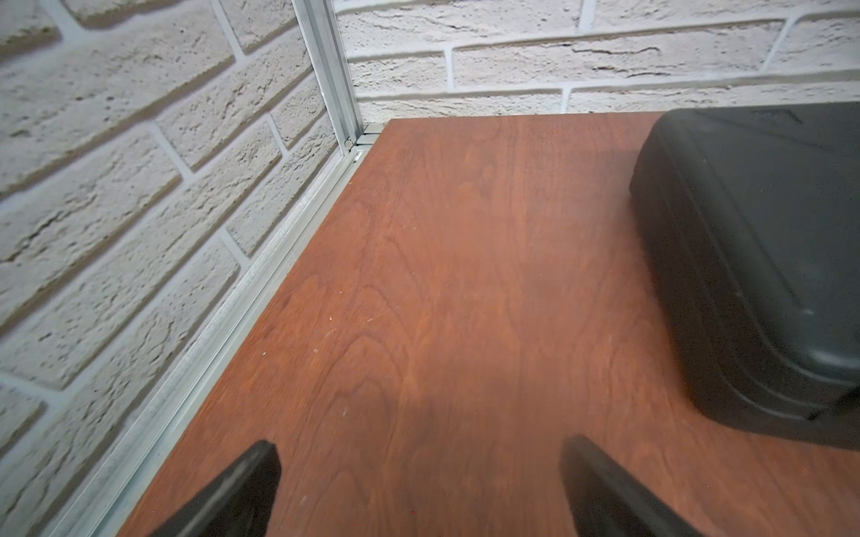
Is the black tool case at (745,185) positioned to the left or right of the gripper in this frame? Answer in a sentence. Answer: With the gripper as reference, the black tool case at (745,185) sits to the right.
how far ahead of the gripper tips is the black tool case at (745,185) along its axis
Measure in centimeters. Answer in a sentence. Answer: In the gripper's forward direction, the gap from the tips to the black tool case at (745,185) measures 9.0 cm.
